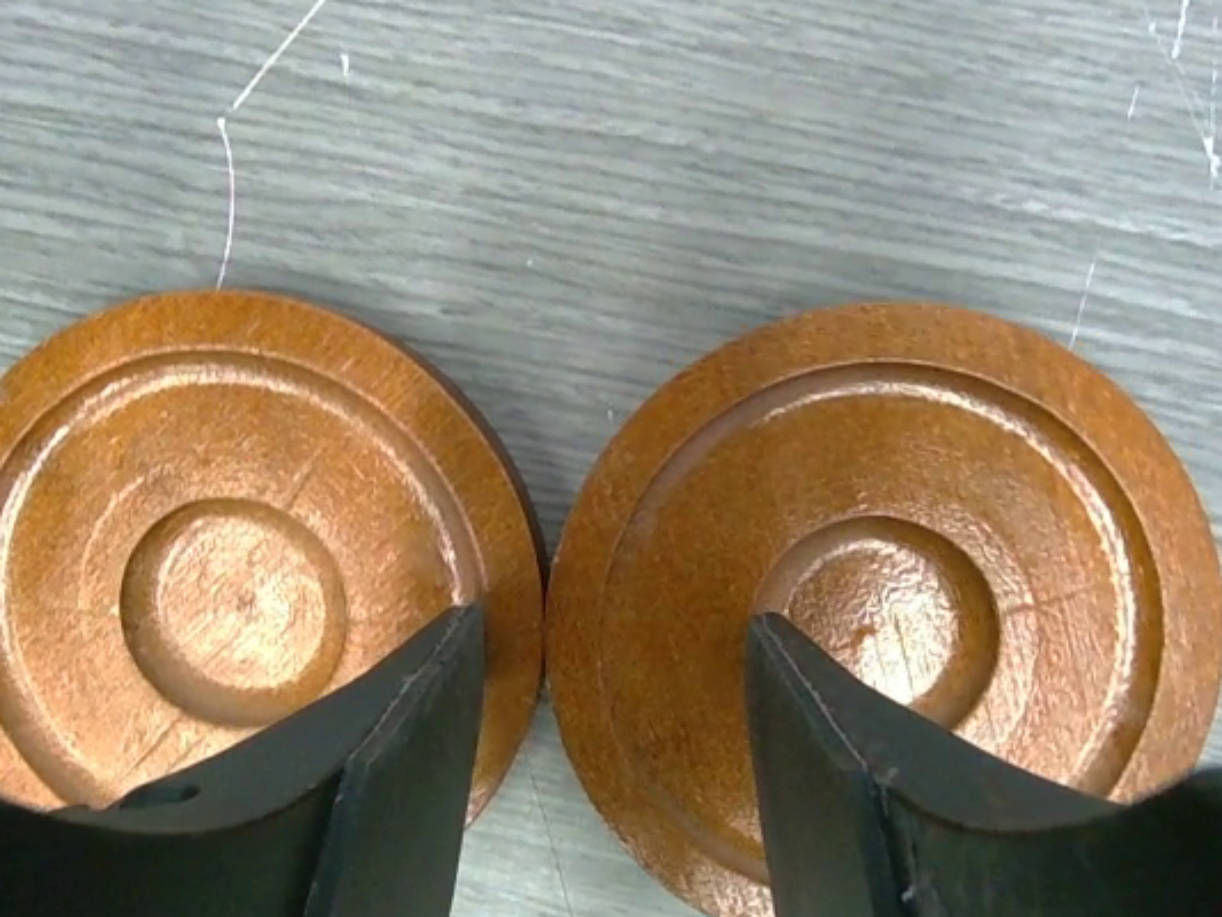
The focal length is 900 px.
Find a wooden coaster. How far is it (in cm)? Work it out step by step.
Location: (909, 477)
Opposite edges: (558, 715), (1184, 470)
Apparent size = √((1184 - 558)² + (715 - 470)²) = 672 px
True size ≈ 10.6 cm
Depth = focal length · true size / apparent size = 900 · 10.6 / 672 = 14.2 cm
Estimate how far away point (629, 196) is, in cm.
15.1
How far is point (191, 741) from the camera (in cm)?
15.7
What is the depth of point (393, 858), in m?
0.09
